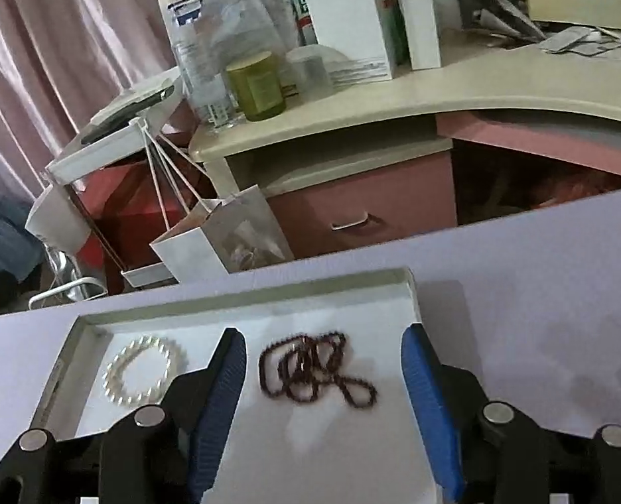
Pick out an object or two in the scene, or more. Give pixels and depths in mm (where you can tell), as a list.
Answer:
- shallow white tray (408,297): 270 mm
- dark red bead string (314,370)
- white pearl bracelet (142,373)
- cluttered beige desk (524,95): 469 mm
- paper bag (218,241): 601 mm

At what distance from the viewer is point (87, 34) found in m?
0.782

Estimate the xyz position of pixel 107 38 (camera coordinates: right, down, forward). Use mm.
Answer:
(-469, -479, 756)

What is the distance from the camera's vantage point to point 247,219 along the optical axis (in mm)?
639

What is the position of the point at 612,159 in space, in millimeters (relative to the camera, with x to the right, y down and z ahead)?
(403, -120, 429)

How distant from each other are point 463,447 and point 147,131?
0.580 meters

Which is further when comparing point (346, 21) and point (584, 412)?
point (346, 21)

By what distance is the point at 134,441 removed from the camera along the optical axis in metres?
0.068

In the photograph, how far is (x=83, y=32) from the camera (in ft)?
2.551

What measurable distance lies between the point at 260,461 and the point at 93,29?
974 millimetres

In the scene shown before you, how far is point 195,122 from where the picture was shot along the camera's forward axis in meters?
0.664

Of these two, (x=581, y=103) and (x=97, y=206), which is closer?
(x=581, y=103)

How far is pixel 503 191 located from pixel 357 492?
814mm

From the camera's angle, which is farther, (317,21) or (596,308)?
(317,21)

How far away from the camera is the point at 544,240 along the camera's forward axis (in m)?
0.273

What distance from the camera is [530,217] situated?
0.294 meters

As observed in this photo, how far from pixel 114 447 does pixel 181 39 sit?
611mm

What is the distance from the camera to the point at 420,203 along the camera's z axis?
0.689 metres
